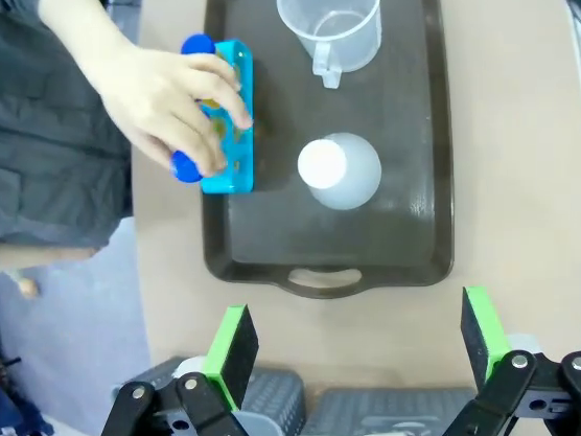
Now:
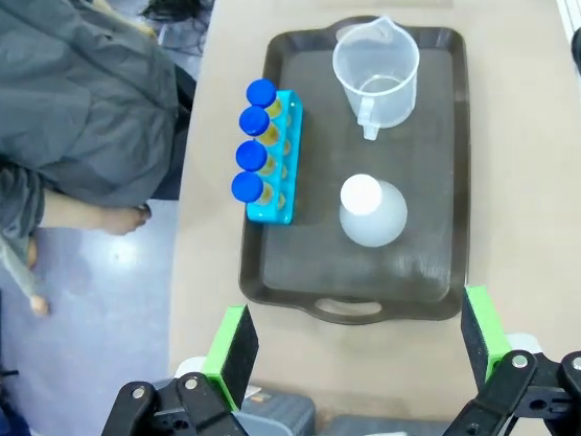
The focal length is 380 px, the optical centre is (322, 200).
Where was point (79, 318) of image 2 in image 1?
[69, 293]
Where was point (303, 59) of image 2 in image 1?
[249, 1]
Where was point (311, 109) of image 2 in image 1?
[263, 57]
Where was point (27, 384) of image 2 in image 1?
[31, 368]
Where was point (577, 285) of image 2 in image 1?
[575, 237]
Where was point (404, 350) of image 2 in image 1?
[391, 318]
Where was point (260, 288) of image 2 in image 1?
[228, 264]
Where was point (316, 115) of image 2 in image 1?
[268, 63]
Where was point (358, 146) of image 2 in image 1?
[320, 95]
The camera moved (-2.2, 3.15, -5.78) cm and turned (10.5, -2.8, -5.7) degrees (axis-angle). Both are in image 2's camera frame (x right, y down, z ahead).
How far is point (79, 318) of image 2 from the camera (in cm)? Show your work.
Match in image 1: (69, 293)
Lens distortion: too large to triangulate
Estimated depth ≈ 163.3 cm
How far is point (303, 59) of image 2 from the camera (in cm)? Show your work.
Match in image 1: (249, 1)
Lens distortion: too large to triangulate
Estimated depth ≈ 54.6 cm
